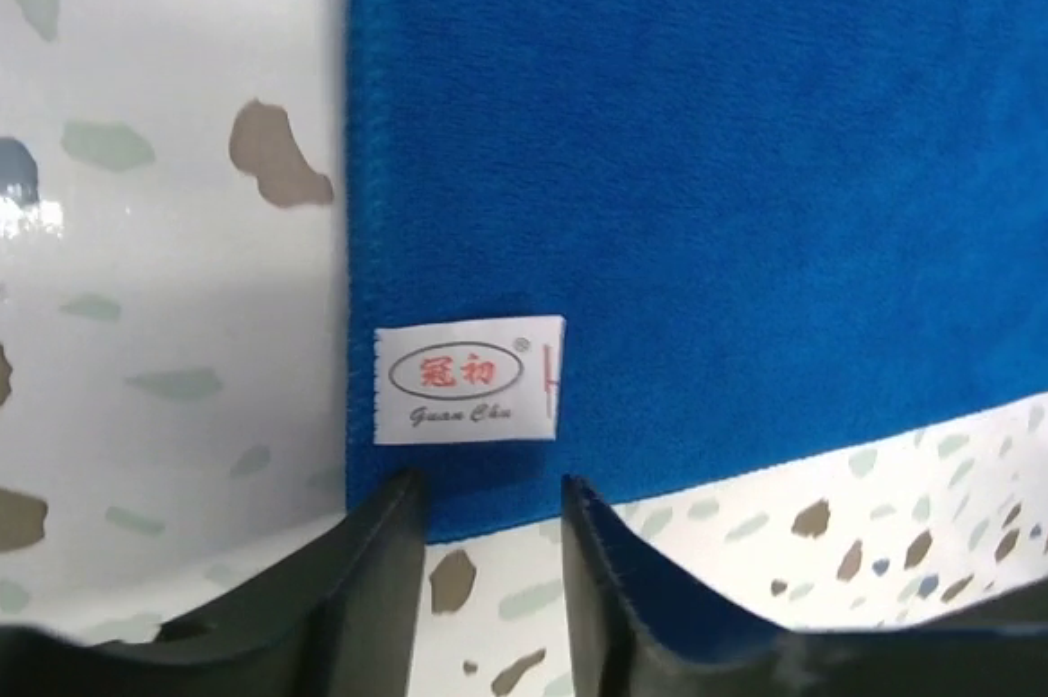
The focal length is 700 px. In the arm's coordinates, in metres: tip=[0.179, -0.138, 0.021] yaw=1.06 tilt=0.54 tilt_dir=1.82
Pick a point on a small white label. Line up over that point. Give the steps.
Small white label: pixel (464, 381)
Going straight down, the gripper lands at: (475, 460)
Error right in the picture ≈ -0.002 m
Error up in the picture ≈ 0.020 m
Picture right, in the arm's axes = (cos(yaw), sin(yaw)) = (cos(1.06), sin(1.06)) = (0.489, 0.872)
Picture up, in the arm's axes = (-sin(yaw), cos(yaw)) = (-0.872, 0.489)
Move = error right × picture right + error up × picture up = -0.002 × (0.489, 0.872) + 0.020 × (-0.872, 0.489) = (-0.018, 0.008) m
New position = tip + move = (0.179, -0.138) + (-0.018, 0.008) = (0.161, -0.130) m
Length of the move = √((-0.018)² + 0.008²) = 0.01970 m
Lined up before the move (within 0.02 m)? 0.01970 < 0.02, so yes
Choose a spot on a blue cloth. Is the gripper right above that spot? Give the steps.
Blue cloth: pixel (782, 164)
Going straight down, the gripper lands at: (475, 460)
Error right in the picture ≈ 0.073 m
Error up in the picture ≈ 0.059 m
Picture right, in the arm's axes = (cos(yaw), sin(yaw)) = (cos(1.06), sin(1.06)) = (0.489, 0.872)
Picture up, in the arm's axes = (-sin(yaw), cos(yaw)) = (-0.872, 0.489)
Move = error right × picture right + error up × picture up = 0.073 × (0.489, 0.872) + 0.059 × (-0.872, 0.489) = (-0.016, 0.093) m
New position = tip + move = (0.179, -0.138) + (-0.016, 0.093) = (0.163, -0.045) m
Length of the move = √((-0.016)² + 0.093²) = 0.094 m
Lined up (within 0.02 m)? 0.094 ≥ 0.02, so no
